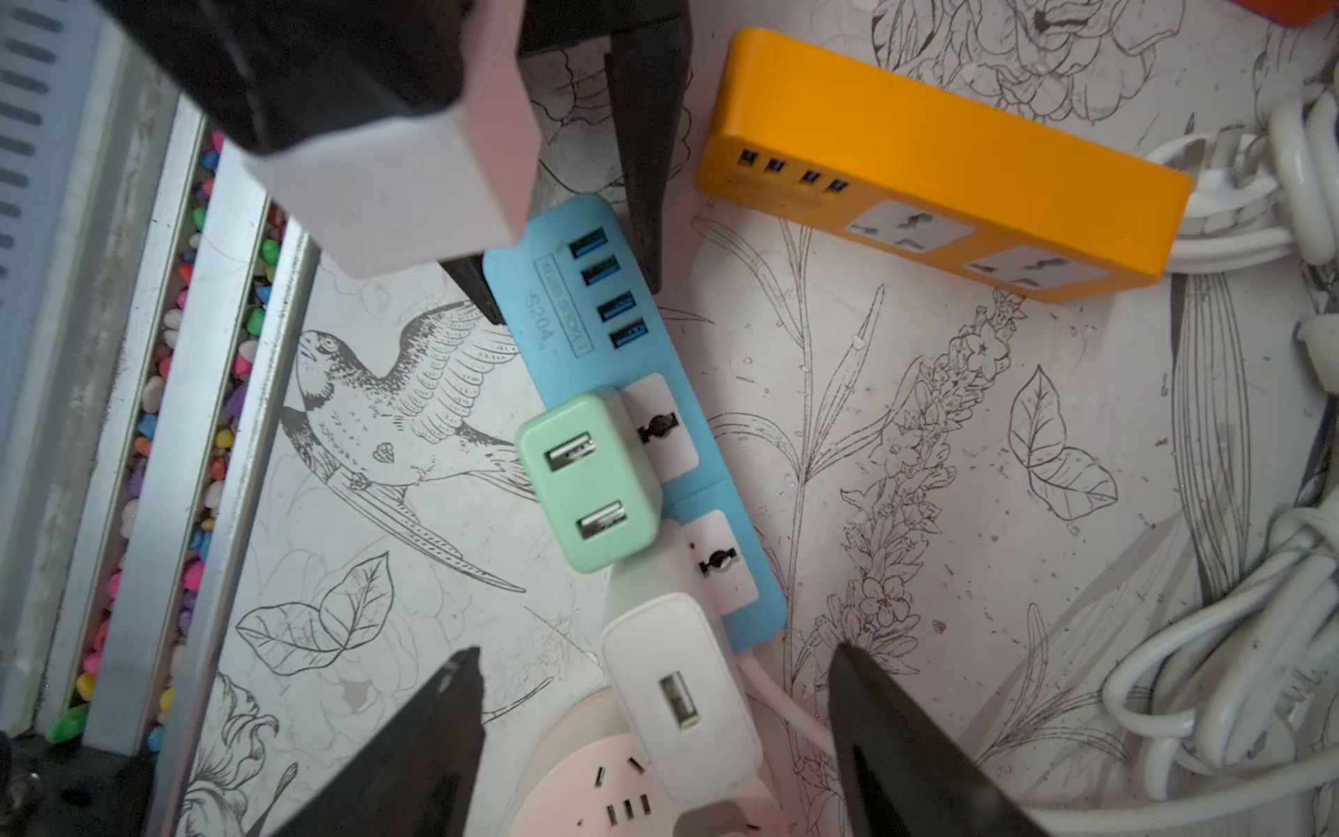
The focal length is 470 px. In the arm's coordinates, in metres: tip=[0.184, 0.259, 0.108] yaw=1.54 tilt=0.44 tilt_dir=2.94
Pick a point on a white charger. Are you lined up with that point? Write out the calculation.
White charger: at (681, 696)
Going straight down, the gripper lands at: (654, 637)
Offset right in the picture ≈ 0.006 m
Offset up in the picture ≈ -0.014 m
Picture right, in the arm's axes = (cos(yaw), sin(yaw)) = (cos(1.54), sin(1.54)) = (0.031, 1.000)
Picture up, in the arm's axes = (-sin(yaw), cos(yaw)) = (-1.000, 0.031)
Move = offset right · picture right + offset up · picture up = 0.006 · (0.031, 1.000) + (-0.014) · (-1.000, 0.031) = (0.014, 0.006) m
Target = tip + move = (0.184, 0.259) + (0.014, 0.006) = (0.198, 0.265) m
Length of the move = √(0.014² + 0.006²) = 0.015 m
Lined up (within 0.02 m)? 0.015 < 0.02, so yes
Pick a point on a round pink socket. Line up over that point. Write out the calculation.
Round pink socket: at (579, 790)
Going straight down, the gripper lands at: (654, 637)
Offset right in the picture ≈ -0.023 m
Offset up in the picture ≈ -0.082 m
Picture right, in the arm's axes = (cos(yaw), sin(yaw)) = (cos(1.54), sin(1.54)) = (0.031, 1.000)
Picture up, in the arm's axes = (-sin(yaw), cos(yaw)) = (-1.000, 0.031)
Move = offset right · picture right + offset up · picture up = -0.023 · (0.031, 1.000) + (-0.082) · (-1.000, 0.031) = (0.081, -0.026) m
Target = tip + move = (0.184, 0.259) + (0.081, -0.026) = (0.265, 0.233) m
Length of the move = √(0.081² + (-0.026)²) = 0.085 m
Lined up to begin with (within 0.02 m)? 0.085 ≥ 0.02, so no
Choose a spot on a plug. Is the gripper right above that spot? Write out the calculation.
Plug: at (591, 481)
Going straight down, the gripper lands at: (654, 637)
Offset right in the picture ≈ -0.016 m
Offset up in the picture ≈ 0.033 m
Picture right, in the arm's axes = (cos(yaw), sin(yaw)) = (cos(1.54), sin(1.54)) = (0.031, 1.000)
Picture up, in the arm's axes = (-sin(yaw), cos(yaw)) = (-1.000, 0.031)
Move = offset right · picture right + offset up · picture up = -0.016 · (0.031, 1.000) + 0.033 · (-1.000, 0.031) = (-0.033, -0.015) m
Target = tip + move = (0.184, 0.259) + (-0.033, -0.015) = (0.151, 0.244) m
Length of the move = √((-0.033)² + (-0.015)²) = 0.036 m
Lined up (within 0.02 m)? 0.036 ≥ 0.02, so no
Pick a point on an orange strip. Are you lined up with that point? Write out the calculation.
Orange strip: at (927, 160)
Going straight down, the gripper lands at: (654, 637)
Offset right in the picture ≈ 0.087 m
Offset up in the picture ≈ 0.123 m
Picture right, in the arm's axes = (cos(yaw), sin(yaw)) = (cos(1.54), sin(1.54)) = (0.031, 1.000)
Picture up, in the arm's axes = (-sin(yaw), cos(yaw)) = (-1.000, 0.031)
Move = offset right · picture right + offset up · picture up = 0.087 · (0.031, 1.000) + 0.123 · (-1.000, 0.031) = (-0.120, 0.091) m
Target = tip + move = (0.184, 0.259) + (-0.120, 0.091) = (0.064, 0.350) m
Length of the move = √((-0.120)² + 0.091²) = 0.151 m
Lined up (within 0.02 m)? 0.151 ≥ 0.02, so no
